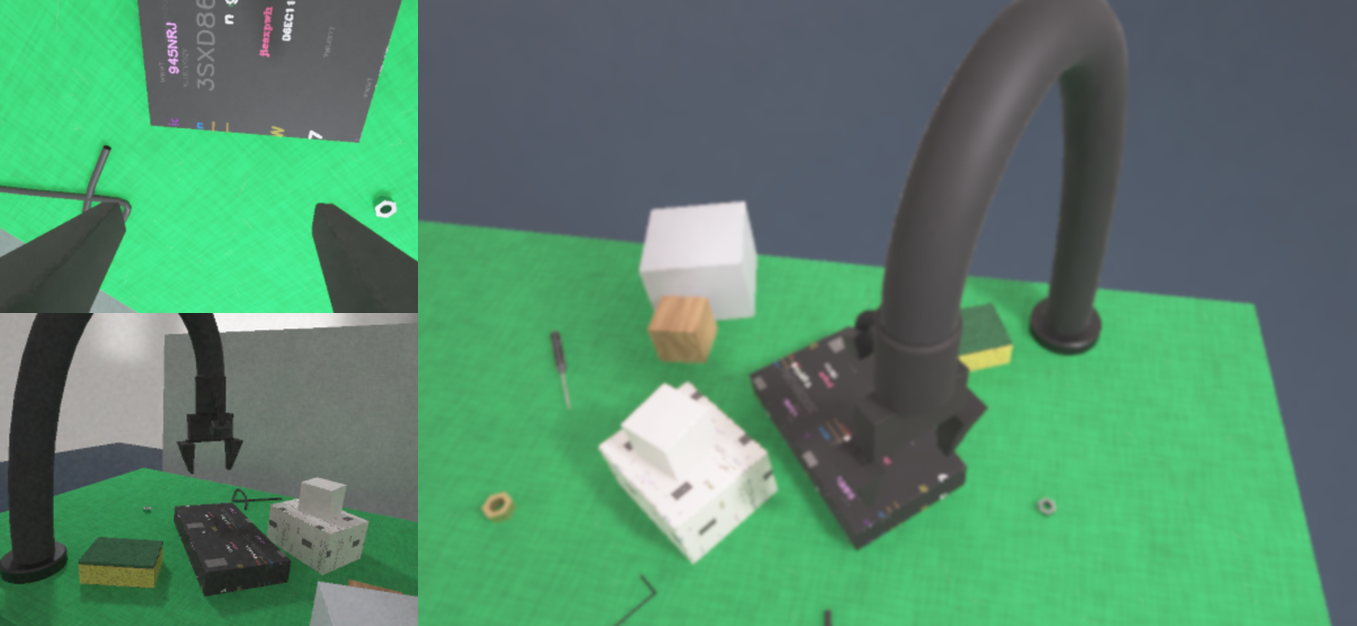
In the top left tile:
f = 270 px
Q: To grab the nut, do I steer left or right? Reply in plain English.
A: Pretty sure it's right.
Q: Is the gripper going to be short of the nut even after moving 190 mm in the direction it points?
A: Nope
